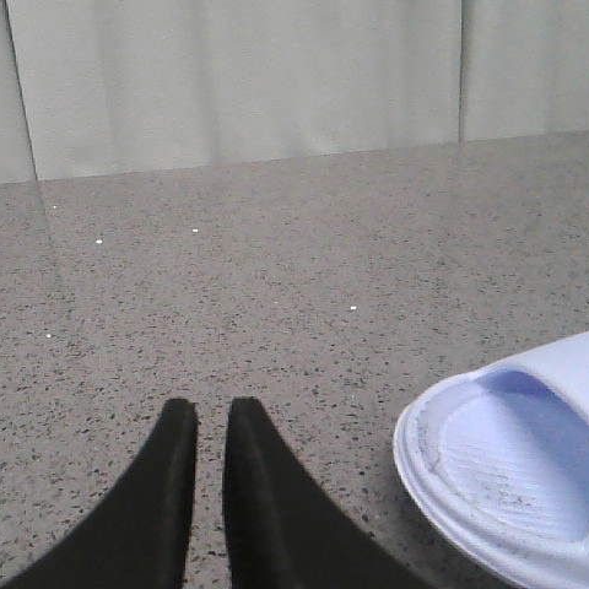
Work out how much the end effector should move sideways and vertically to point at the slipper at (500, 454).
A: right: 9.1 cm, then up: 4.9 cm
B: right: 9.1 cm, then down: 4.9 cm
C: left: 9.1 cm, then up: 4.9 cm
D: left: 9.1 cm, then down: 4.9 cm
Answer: B
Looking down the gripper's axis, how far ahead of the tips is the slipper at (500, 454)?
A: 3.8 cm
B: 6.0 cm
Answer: B
